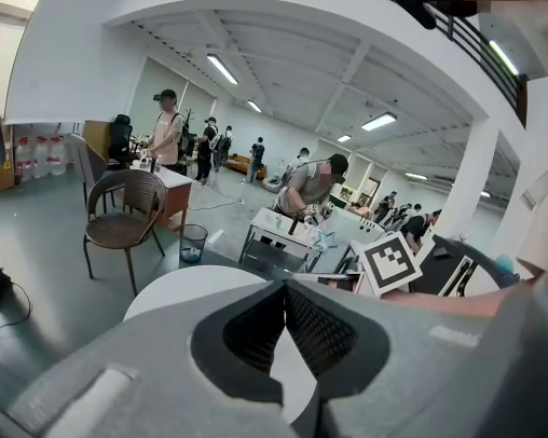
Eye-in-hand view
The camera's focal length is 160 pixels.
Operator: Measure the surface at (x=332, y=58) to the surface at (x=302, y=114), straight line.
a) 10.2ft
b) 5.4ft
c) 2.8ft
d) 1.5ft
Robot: a
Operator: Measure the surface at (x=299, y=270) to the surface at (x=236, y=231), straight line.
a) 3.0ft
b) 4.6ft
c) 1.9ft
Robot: b
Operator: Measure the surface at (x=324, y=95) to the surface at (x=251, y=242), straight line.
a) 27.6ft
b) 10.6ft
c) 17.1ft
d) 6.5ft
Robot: b
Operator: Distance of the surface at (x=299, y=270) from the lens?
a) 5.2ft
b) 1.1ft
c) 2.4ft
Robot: a
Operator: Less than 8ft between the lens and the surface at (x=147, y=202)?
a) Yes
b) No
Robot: a
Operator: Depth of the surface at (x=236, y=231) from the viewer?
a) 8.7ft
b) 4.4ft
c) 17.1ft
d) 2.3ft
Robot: a
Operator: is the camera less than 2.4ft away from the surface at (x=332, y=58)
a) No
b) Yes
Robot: a
